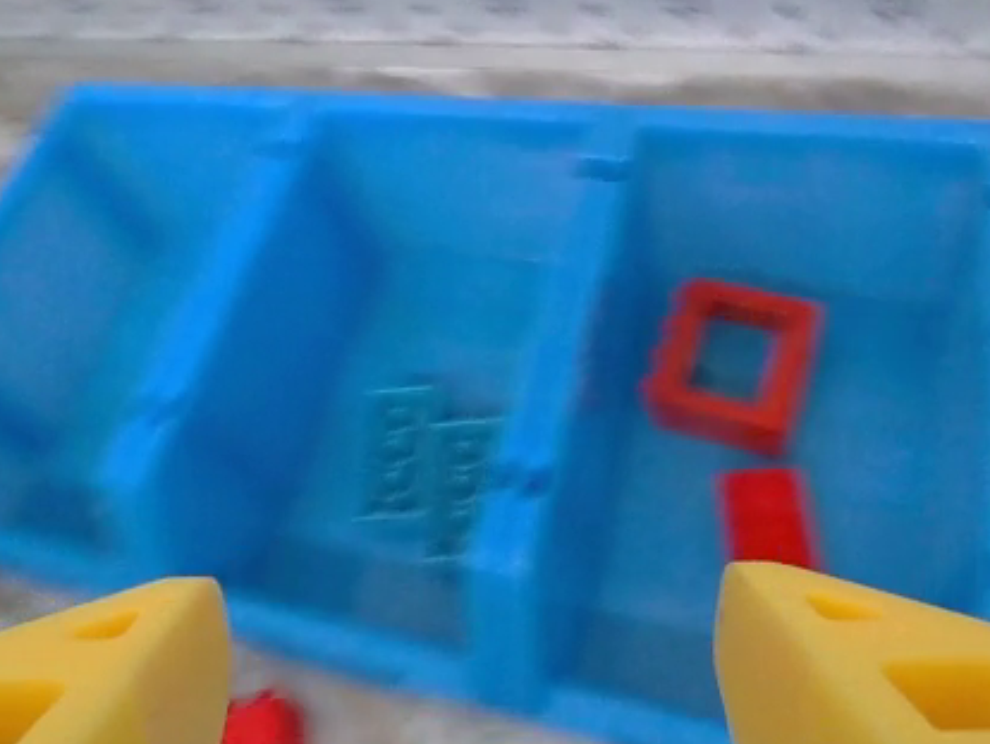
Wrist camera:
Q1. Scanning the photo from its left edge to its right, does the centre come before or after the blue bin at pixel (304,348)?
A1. after

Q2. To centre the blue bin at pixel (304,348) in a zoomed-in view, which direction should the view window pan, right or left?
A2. left

